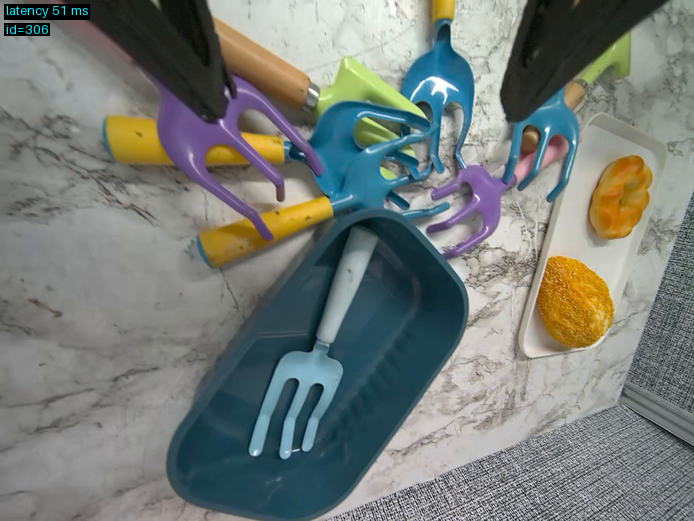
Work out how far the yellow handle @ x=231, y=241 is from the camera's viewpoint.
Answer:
21.7 cm
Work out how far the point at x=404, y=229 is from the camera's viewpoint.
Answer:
21.9 cm
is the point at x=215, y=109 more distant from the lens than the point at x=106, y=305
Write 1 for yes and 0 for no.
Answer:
0
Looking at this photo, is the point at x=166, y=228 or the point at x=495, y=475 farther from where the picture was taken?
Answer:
The point at x=495, y=475
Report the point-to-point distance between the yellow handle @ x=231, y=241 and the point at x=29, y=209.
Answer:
11.6 cm
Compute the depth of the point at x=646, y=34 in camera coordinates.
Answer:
34.4 cm
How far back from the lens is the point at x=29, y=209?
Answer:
19.5 cm
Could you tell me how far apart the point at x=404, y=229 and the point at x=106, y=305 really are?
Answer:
22.2 cm
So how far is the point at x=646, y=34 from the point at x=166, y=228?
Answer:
57.3 cm
